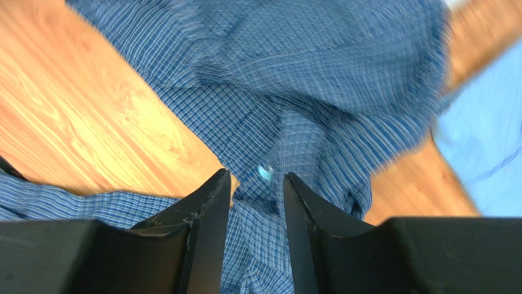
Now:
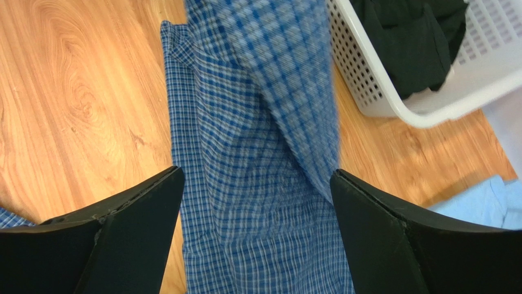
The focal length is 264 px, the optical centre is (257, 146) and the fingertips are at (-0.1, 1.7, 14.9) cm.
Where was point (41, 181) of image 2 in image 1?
[125, 167]
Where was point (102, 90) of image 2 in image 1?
[133, 76]
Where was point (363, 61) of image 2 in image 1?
out of view
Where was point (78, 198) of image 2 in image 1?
[156, 171]
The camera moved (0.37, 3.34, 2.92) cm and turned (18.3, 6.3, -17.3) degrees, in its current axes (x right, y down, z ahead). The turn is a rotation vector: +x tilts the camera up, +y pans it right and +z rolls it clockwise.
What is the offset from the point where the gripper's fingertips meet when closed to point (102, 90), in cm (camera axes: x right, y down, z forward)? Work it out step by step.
In image 1: (133, 76)
Lens distortion: small
With the camera's turn undone = (133, 76) rotated by (-18.3, -6.3, 17.3) degrees = (118, 122)
Disparity in y = 122 - 90 = 32 px
Pixels from centre = 122 - 146 = -24 px
Depth = (focal length * move down - pixels from centre * move ahead) / disparity = (264 * 3.34 - (-24) * 2.92) / 32 = (881.76 - (-70.08)) / 32 = 951.84 / 32 = 29.7 cm
Right of the camera: about -17.6 cm
Down from the camera: about -6.4 cm
From the fingertips = (right, down, depth) - fingertips = (-17.6, -6.4, 29.7) - (-0.1, 1.7, 14.9) = (-17.5, -8.1, 14.8) cm
Is that point where the fingertips would close? no
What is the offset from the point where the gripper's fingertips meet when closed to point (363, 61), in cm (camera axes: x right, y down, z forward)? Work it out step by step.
In image 1: out of view, so can't triangulate
Estimated depth: about 30.0 cm
Right of the camera = (x - centre x) * depth / focal length = (363 - 257) * 30.0 / 264 = 12.0 cm
Down from the camera = (y - centre y) * depth / focal length = (61 - 146) * 30.0 / 264 = -9.7 cm
From the fingertips = (right, down, depth) - fingertips = (12.0, -9.7, 30.0) - (-0.1, 1.7, 14.9) = (12.1, -11.4, 15.1) cm
Is that point where the fingertips would close? no
